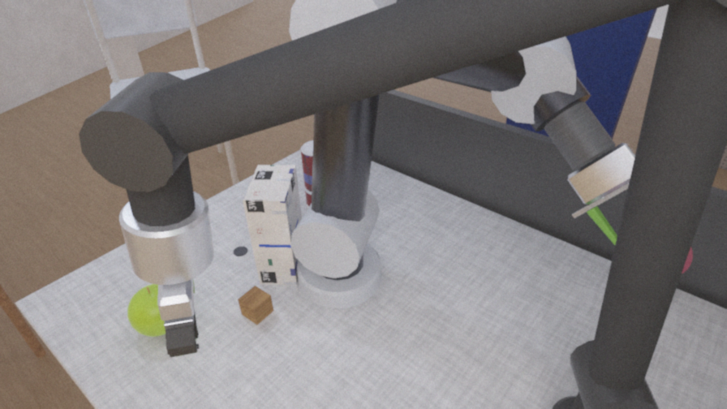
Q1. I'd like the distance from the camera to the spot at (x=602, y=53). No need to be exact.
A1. 1631 millimetres

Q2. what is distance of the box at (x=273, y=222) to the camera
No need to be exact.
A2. 660 millimetres

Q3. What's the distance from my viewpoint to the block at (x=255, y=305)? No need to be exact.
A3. 659 millimetres

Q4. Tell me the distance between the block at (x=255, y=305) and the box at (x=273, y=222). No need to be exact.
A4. 120 millimetres

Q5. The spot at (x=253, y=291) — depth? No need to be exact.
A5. 680 millimetres

